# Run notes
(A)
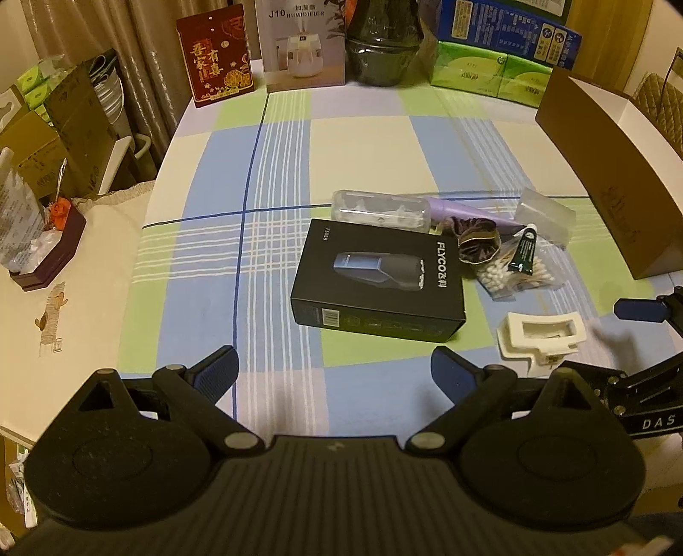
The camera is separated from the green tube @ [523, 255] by 10.4 inches.
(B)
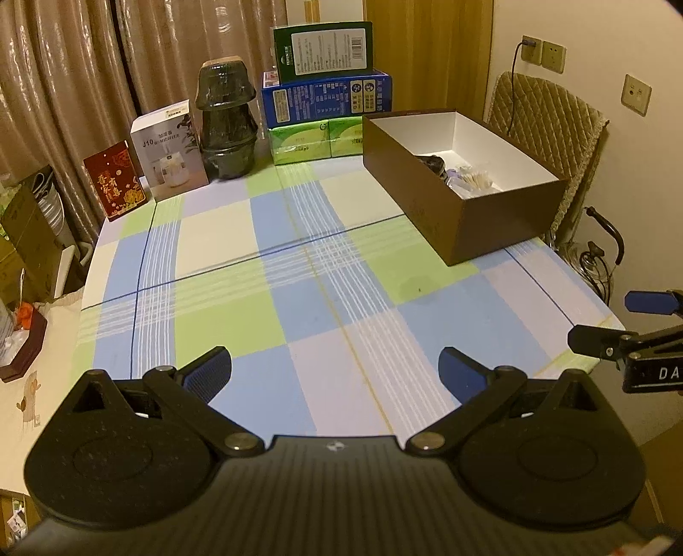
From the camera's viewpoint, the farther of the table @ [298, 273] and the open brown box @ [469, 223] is the table.
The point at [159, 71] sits 45.5 inches from the camera.
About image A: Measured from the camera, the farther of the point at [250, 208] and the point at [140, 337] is the point at [250, 208].
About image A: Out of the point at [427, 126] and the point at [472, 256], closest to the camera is the point at [472, 256].
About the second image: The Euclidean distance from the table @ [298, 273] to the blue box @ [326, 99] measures 15.8 inches.
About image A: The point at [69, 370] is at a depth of 19.4 inches.
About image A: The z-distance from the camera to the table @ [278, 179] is 14.1 inches.
